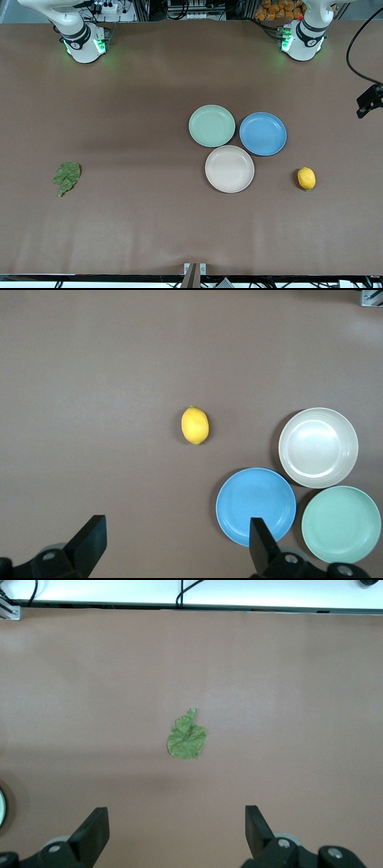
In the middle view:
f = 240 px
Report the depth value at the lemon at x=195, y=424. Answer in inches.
21.8
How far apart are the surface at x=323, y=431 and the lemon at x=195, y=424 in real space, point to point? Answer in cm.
32.6
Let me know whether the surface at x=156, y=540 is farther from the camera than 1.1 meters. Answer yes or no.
no
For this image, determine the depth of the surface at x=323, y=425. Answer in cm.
60.3
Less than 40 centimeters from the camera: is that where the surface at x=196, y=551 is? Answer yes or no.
no
